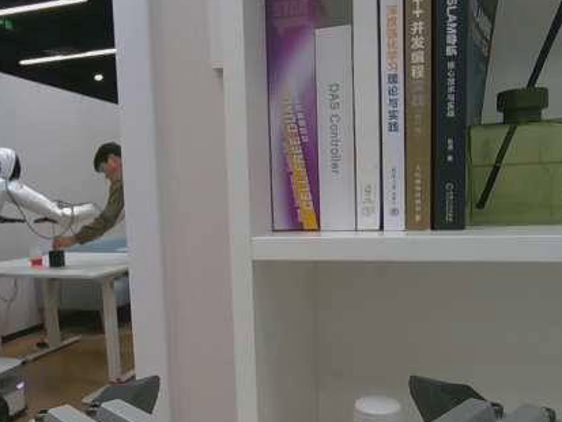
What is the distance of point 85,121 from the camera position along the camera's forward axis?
5.302 meters

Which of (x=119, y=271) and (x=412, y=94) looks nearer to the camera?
(x=412, y=94)

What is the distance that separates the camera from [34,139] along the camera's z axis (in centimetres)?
466.1

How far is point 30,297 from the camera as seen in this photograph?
435.3 cm

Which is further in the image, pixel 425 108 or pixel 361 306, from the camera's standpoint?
pixel 361 306

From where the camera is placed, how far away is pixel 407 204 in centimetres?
44.2

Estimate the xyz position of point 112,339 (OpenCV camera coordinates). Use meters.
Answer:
(-0.995, 0.755, 3.039)

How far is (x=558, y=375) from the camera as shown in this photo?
0.591 m

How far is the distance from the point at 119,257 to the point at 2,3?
477.4 cm

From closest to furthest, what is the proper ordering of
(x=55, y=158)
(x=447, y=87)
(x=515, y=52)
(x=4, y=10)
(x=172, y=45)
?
1. (x=447, y=87)
2. (x=515, y=52)
3. (x=172, y=45)
4. (x=55, y=158)
5. (x=4, y=10)

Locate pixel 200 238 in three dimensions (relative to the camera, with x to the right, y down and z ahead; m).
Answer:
(-0.107, 0.037, 0.704)

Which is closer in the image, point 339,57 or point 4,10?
point 339,57

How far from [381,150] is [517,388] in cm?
35.0

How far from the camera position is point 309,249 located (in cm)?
41.6

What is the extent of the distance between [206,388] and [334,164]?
0.407 meters

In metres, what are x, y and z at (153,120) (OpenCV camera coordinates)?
(-0.168, -0.118, 0.704)

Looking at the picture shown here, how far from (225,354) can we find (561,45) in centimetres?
52.9

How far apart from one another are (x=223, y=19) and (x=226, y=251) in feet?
1.111

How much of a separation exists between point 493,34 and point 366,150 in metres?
0.253

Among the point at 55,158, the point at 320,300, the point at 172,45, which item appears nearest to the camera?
the point at 320,300

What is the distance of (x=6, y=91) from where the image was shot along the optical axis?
4446 mm

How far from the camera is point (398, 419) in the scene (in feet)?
1.377

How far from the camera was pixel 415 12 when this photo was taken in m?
0.436
